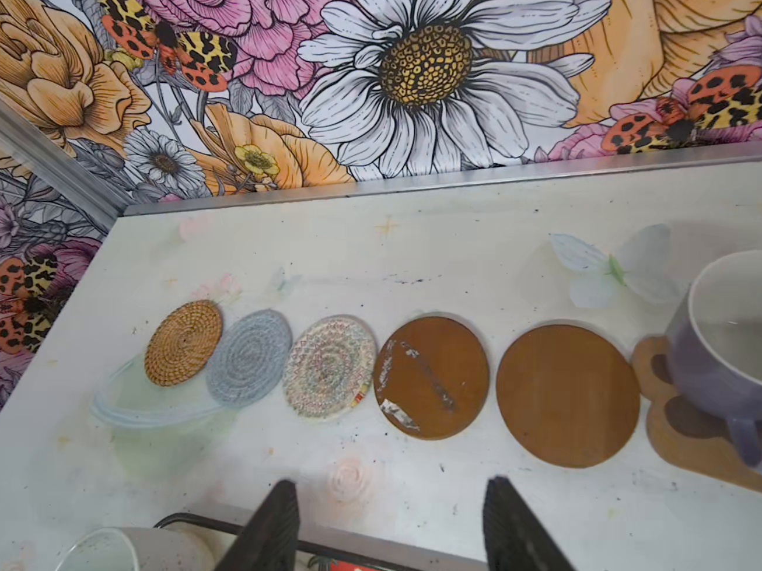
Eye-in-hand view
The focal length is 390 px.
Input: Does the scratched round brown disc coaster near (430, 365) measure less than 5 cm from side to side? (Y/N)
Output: N.
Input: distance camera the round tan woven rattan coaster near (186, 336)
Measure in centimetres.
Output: 49.9 cm.
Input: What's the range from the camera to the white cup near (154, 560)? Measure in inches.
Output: 11.2 in.
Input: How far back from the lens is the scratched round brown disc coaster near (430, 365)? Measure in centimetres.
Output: 37.1 cm.
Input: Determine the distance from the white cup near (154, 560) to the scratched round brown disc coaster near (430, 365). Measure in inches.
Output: 10.0 in.
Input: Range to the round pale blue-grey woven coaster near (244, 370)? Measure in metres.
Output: 0.441 m.
